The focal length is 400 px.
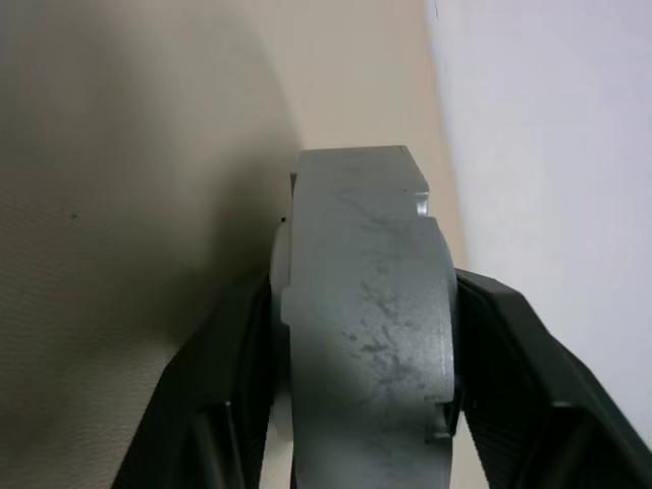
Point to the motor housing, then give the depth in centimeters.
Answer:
[367,305], 6.9 centimeters

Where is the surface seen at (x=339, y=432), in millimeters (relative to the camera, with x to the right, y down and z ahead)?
(2, 32, 69)

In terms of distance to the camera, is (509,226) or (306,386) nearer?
(306,386)

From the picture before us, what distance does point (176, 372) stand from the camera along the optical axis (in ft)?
0.200

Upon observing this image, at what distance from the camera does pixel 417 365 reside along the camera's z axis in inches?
2.65

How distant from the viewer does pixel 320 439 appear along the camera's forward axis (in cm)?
6.9

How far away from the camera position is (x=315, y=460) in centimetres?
7.0

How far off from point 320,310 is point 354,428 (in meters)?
0.021

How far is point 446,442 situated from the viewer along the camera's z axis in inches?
2.71

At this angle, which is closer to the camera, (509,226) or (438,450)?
(438,450)

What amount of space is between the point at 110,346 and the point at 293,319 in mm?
36

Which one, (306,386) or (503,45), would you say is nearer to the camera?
(306,386)

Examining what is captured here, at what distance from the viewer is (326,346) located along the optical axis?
68 millimetres

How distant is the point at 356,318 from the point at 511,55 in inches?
16.83

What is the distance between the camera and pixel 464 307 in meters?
0.079

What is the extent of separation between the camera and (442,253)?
0.246 ft

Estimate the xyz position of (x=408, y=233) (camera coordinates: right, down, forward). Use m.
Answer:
(0.016, -0.002, 0.077)

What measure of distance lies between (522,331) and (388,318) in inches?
0.87
